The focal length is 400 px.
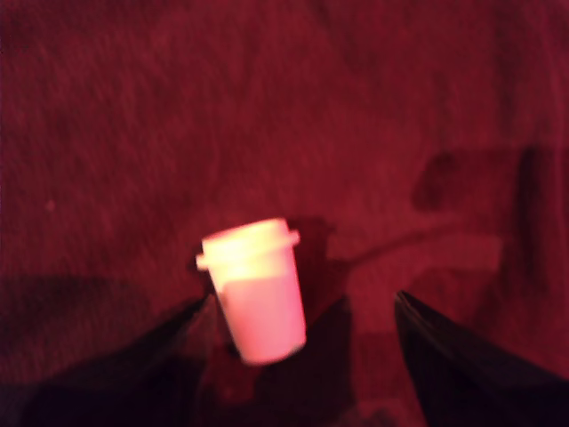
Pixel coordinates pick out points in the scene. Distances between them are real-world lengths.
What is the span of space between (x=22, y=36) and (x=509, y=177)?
0.688ft

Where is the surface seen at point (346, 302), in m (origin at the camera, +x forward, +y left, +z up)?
(0.157, -0.023, -0.034)

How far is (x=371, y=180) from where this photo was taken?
0.550 ft

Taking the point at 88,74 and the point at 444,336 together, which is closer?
the point at 444,336

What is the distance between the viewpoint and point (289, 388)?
14.8 cm

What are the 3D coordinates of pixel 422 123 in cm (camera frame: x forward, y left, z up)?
(17.5, -5.9, 4.1)

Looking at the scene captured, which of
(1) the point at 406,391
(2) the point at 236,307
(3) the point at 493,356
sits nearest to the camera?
(3) the point at 493,356

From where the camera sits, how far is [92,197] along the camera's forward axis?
152 millimetres

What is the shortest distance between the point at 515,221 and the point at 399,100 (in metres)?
0.072

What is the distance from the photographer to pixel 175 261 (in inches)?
5.97

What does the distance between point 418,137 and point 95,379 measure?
0.149 meters

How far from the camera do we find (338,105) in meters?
0.172

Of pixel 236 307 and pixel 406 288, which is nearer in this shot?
pixel 236 307

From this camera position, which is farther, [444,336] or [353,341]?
[353,341]

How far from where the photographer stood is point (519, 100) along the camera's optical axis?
0.184 m

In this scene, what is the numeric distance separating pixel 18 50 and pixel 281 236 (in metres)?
0.129

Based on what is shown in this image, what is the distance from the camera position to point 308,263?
158 mm

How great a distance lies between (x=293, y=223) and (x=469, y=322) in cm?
8.1

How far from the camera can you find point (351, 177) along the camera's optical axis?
16.7 cm

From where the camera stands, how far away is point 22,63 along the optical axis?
0.157 meters

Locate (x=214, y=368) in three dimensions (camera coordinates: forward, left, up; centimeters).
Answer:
(14.6, 2.6, -5.5)

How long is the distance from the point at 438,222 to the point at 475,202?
0.019 m

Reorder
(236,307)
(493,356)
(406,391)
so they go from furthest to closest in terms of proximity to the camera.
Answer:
(406,391) > (236,307) > (493,356)
